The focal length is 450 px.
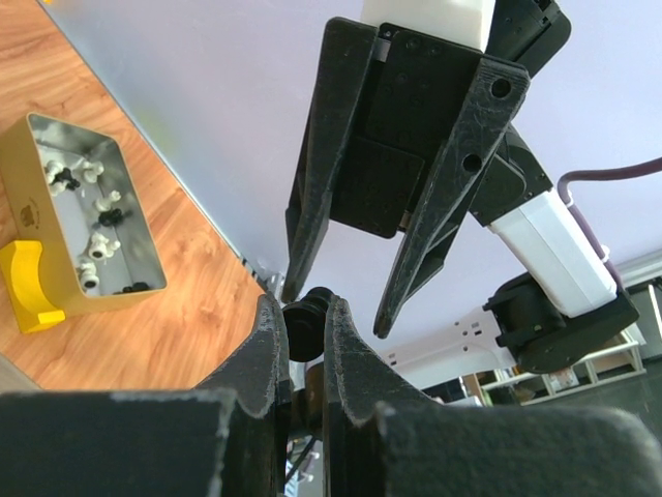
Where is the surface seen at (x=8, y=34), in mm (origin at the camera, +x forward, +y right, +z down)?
(488, -364, -241)

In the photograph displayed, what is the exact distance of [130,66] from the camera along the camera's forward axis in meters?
0.669

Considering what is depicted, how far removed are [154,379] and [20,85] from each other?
1.155 ft

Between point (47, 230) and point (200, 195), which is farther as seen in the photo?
point (200, 195)

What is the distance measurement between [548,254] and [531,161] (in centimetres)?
11.2

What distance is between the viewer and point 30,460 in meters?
0.030

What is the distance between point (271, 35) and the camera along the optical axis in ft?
2.101

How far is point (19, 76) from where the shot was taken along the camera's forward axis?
476mm

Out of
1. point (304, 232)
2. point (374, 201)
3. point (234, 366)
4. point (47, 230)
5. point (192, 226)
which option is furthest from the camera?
point (192, 226)

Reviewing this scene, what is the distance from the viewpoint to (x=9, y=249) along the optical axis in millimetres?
365

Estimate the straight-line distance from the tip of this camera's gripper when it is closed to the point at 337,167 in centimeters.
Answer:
7.0

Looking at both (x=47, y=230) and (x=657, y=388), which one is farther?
(x=657, y=388)

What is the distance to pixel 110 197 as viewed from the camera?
1.618 feet

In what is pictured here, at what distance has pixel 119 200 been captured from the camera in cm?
50.1

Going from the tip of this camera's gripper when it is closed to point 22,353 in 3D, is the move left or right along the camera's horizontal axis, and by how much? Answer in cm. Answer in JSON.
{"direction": "left", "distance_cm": 24.8}

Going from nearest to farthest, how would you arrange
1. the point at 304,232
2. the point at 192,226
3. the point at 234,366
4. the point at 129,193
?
the point at 234,366, the point at 304,232, the point at 129,193, the point at 192,226

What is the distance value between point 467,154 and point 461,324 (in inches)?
14.70

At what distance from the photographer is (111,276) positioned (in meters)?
0.471

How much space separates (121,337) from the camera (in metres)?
0.457

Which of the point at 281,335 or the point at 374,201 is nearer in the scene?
the point at 281,335

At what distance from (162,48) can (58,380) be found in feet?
1.633

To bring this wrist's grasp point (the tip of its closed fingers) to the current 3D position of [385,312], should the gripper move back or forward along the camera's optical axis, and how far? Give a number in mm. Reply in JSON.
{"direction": "forward", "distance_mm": 30}

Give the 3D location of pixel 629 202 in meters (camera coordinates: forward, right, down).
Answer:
(0.753, 0.493, -0.076)

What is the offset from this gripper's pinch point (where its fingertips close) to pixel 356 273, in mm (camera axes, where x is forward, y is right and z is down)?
(724, 55, 31)

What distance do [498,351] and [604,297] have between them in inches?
4.64

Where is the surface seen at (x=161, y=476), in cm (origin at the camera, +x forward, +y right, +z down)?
(3.0, -1.2, 1.6)

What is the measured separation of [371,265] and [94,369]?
1.789 feet
